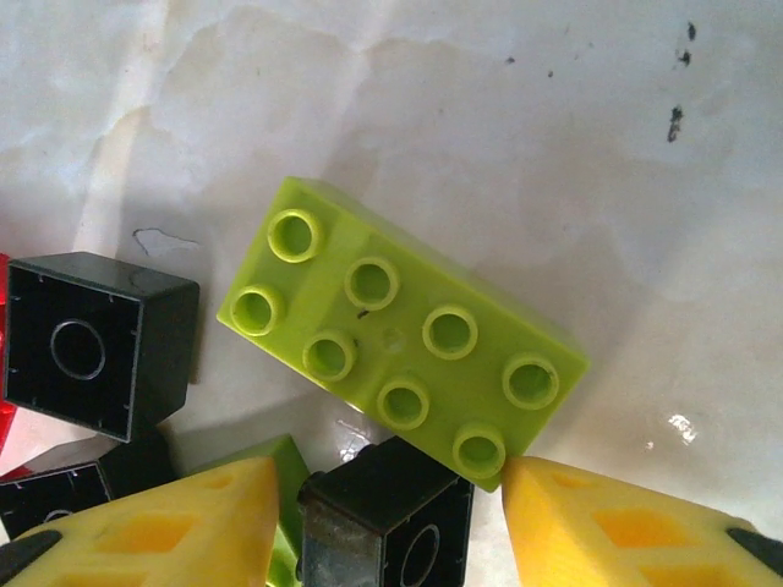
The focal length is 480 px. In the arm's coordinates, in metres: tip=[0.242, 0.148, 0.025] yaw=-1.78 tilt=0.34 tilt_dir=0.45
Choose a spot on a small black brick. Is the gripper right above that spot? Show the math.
Small black brick: pixel (385, 520)
Going straight down, the gripper lands at: (395, 480)
Error right in the picture: about 0.002 m
Error up in the picture: about 0.000 m
Picture right, in the arm's axes = (cos(yaw), sin(yaw)) = (cos(-1.78), sin(-1.78)) = (-0.208, -0.978)
Picture up, in the arm's axes = (-sin(yaw), cos(yaw)) = (0.978, -0.208)
Move = error right * picture right + error up * picture up = 0.002 * (-0.208, -0.978) + 0.000 * (0.978, -0.208) = (0.000, -0.002) m
Target = tip + move = (0.242, 0.148) + (0.000, -0.002) = (0.242, 0.146) m
Distance to move = sqrt(0.000^2 + (-0.002)^2) = 0.002 m
Lined up (within 0.02 m)? 0.002 < 0.02, so yes
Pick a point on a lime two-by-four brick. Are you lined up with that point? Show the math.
Lime two-by-four brick: pixel (404, 330)
Going straight down, the gripper lands at: (395, 480)
Error right in the picture: about 0.003 m
Error up in the picture: about 0.030 m
Picture right, in the arm's axes = (cos(yaw), sin(yaw)) = (cos(-1.78), sin(-1.78)) = (-0.208, -0.978)
Picture up, in the arm's axes = (-sin(yaw), cos(yaw)) = (0.978, -0.208)
Move = error right * picture right + error up * picture up = 0.003 * (-0.208, -0.978) + 0.030 * (0.978, -0.208) = (0.029, -0.009) m
Target = tip + move = (0.242, 0.148) + (0.029, -0.009) = (0.271, 0.139) m
Distance to move = sqrt(0.029^2 + (-0.009)^2) = 0.030 m
Lined up (within 0.02 m)? 0.030 >= 0.02, so no
